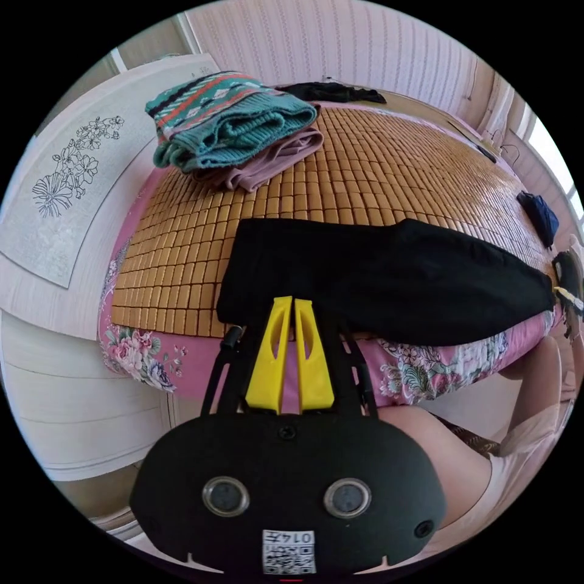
the depth at the surface at (378, 380)? Tell me briefly.
Answer: Roughly 206 mm.
the depth at the surface at (218, 219)? Tell me briefly.
Answer: Roughly 300 mm.
the depth at the surface at (142, 265)? Tell me briefly.
Answer: Roughly 297 mm.
the depth at the surface at (312, 201)? Tell me briefly.
Answer: Roughly 285 mm.
